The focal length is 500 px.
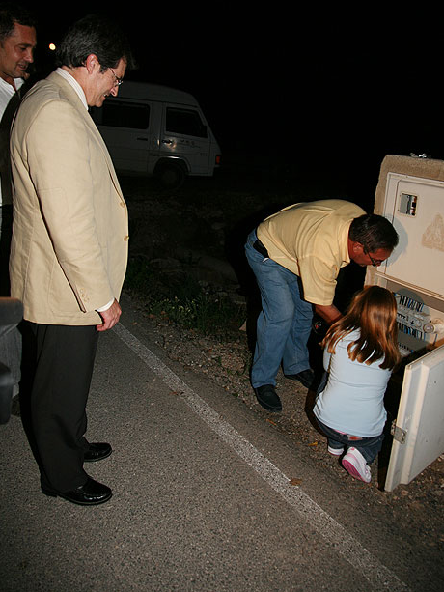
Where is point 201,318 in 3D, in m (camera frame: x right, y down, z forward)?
(-0.22, 0.23, 5.24)

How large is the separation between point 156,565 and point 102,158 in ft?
6.59

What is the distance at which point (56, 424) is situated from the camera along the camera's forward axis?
8.49ft

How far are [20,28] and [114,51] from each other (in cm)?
131

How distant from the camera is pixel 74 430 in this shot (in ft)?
8.70

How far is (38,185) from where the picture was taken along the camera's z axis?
6.94ft

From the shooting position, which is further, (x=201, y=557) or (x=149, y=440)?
(x=149, y=440)

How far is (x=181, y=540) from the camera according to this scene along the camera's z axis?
8.60ft

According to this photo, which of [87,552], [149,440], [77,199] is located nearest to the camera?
[77,199]

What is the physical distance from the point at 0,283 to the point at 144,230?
574 centimetres

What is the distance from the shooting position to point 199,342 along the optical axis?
4.90 metres

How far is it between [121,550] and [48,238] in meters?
1.62

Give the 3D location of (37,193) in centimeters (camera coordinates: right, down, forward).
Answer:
(-80, -45, 216)

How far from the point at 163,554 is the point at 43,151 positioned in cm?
203

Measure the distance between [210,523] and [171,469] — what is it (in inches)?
19.6

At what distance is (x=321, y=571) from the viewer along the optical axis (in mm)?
2483

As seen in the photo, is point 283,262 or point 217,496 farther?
point 283,262

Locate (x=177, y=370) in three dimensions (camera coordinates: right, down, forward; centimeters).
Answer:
(-39, 65, 432)

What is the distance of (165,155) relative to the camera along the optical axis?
42.0 feet

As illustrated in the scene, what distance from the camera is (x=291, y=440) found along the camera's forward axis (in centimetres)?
349

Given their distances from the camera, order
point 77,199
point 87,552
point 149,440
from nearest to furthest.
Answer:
point 77,199 < point 87,552 < point 149,440

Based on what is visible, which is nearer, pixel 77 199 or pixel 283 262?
pixel 77 199

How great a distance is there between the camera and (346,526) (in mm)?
2752
